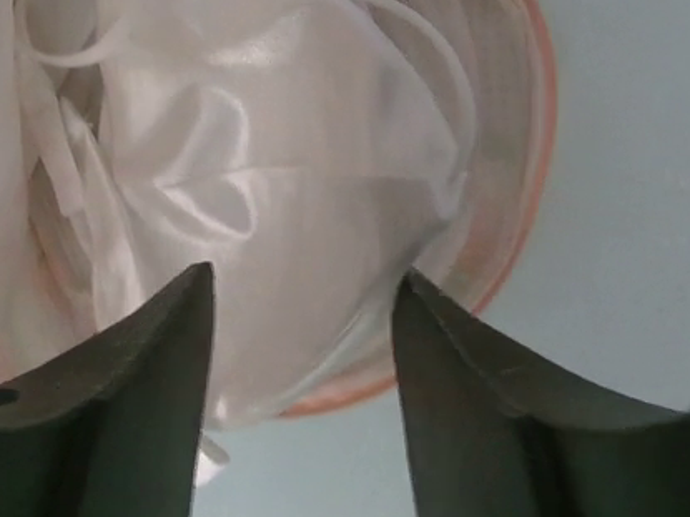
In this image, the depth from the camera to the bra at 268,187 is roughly 6in.
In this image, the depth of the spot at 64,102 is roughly 7in.
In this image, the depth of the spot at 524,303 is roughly 8in.
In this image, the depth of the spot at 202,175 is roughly 6in.
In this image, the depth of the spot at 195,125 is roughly 6in.
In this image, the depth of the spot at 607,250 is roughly 8in.
